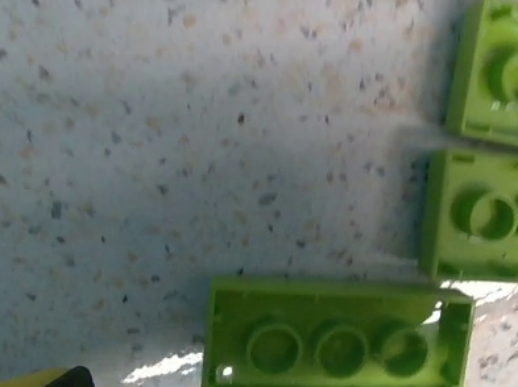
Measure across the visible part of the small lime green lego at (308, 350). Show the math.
Actual size ≈ 6.3 cm
Opposite edges: (207, 347), (465, 357)
Size in pixels = sqrt((465 - 207)^2 + (357 - 347)^2) = 258 px
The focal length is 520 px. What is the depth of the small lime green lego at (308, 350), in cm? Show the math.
Distance = focal length * actual size / size in pixels = 520 * 6.3 / 258 = 12.7 cm
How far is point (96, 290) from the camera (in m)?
0.12
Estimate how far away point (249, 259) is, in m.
0.13
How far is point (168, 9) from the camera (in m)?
0.11
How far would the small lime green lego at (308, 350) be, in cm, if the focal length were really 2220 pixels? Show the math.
Distance = focal length * actual size / size in pixels = 2220 * 6.3 / 258 = 54.2 cm
